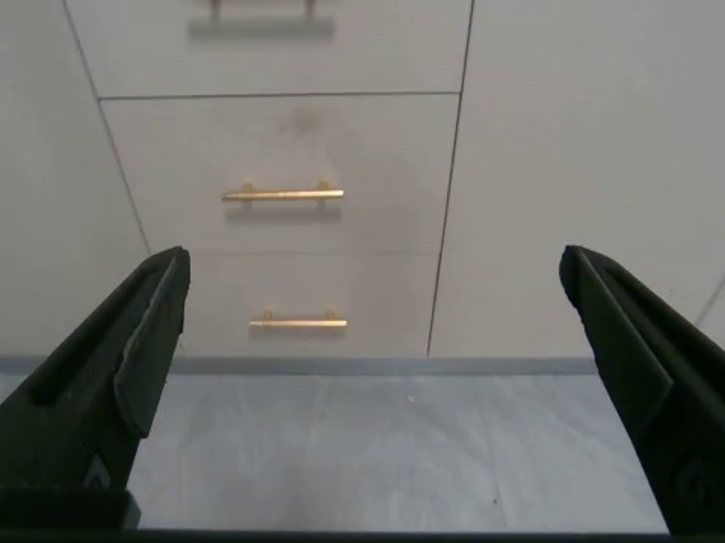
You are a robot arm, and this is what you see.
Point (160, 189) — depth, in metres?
0.644 metres
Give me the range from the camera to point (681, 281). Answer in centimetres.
81.4 centimetres
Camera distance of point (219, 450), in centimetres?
82.0 centimetres
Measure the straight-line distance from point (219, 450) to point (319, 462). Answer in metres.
0.170 metres
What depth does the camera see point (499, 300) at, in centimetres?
83.0 centimetres
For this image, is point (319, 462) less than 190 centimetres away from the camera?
Yes
